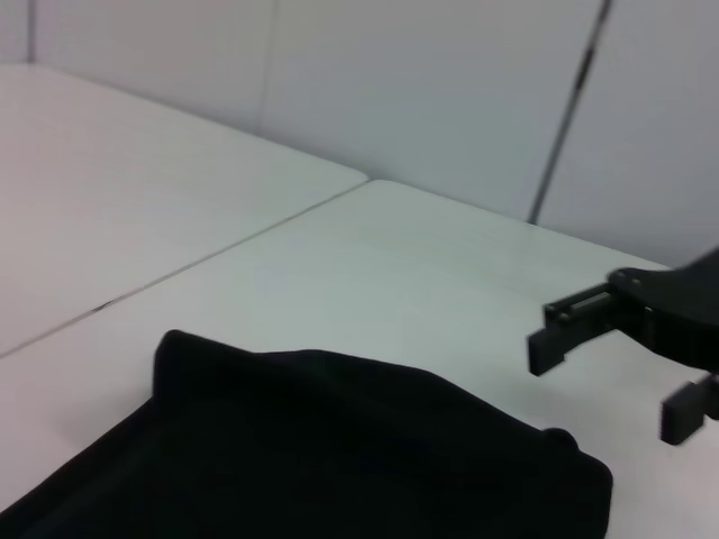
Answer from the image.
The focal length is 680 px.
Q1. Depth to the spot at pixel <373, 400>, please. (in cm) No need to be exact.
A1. 40 cm.

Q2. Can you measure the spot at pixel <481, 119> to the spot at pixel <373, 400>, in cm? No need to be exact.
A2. 51 cm.

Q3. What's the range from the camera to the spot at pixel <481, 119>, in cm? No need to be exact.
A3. 82 cm.

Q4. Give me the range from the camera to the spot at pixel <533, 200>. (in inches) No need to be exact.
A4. 32 in.

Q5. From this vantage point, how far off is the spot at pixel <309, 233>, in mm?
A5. 660 mm.

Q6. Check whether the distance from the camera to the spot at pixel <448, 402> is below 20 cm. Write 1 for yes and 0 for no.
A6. 0

